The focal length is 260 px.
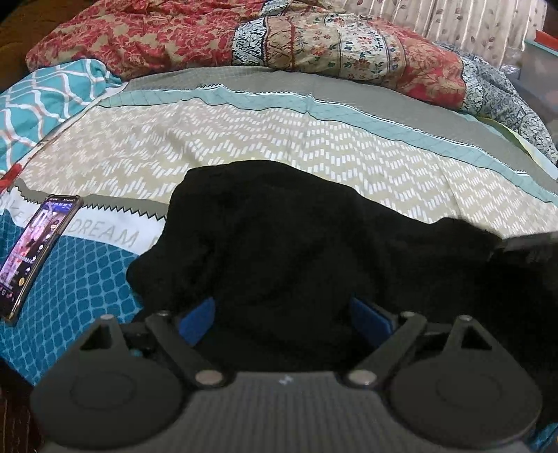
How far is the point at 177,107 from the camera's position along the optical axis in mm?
366

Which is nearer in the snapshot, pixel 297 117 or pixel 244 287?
pixel 244 287

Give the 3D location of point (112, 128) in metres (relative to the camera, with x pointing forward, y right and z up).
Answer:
(0.321, -0.276, 0.179)

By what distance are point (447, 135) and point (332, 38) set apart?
1.145 feet

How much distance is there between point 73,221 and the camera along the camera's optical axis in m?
0.195

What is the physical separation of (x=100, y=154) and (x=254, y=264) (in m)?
0.279

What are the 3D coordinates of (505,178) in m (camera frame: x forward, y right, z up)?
(0.350, 0.416, 0.117)

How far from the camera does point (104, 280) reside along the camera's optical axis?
15.7cm

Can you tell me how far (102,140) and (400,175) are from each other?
1.390 feet

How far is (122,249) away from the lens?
178 mm

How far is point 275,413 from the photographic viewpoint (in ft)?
0.154

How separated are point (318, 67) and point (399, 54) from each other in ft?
0.690

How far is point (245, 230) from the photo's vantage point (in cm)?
17.7

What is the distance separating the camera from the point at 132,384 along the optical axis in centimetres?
5.1

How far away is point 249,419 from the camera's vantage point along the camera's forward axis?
0.045m

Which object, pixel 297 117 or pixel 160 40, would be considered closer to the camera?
pixel 297 117

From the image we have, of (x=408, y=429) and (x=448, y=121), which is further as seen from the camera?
(x=448, y=121)

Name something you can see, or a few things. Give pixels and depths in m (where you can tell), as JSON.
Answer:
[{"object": "red floral quilt", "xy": [174, 35], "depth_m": 0.466}, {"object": "lit phone", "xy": [35, 251]}, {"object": "teal pillow", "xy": [45, 101]}, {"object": "patterned bed sheet", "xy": [244, 139], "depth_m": 0.294}]
